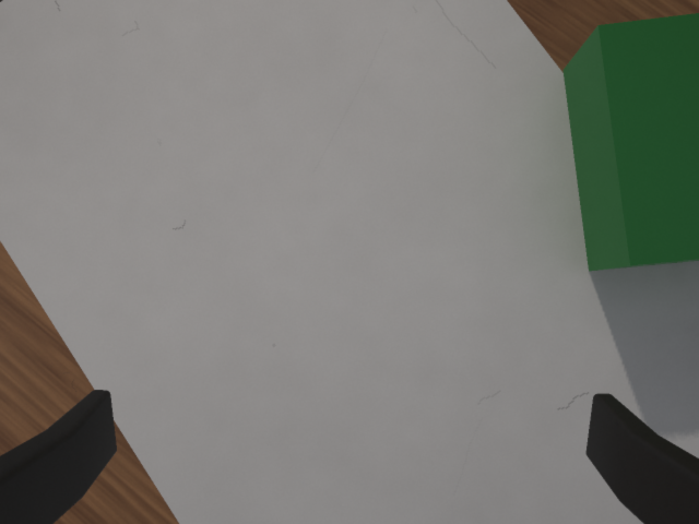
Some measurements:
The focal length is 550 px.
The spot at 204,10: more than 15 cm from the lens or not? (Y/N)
Y.

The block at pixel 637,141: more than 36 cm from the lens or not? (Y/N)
N.

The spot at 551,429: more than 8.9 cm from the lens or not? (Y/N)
Y.

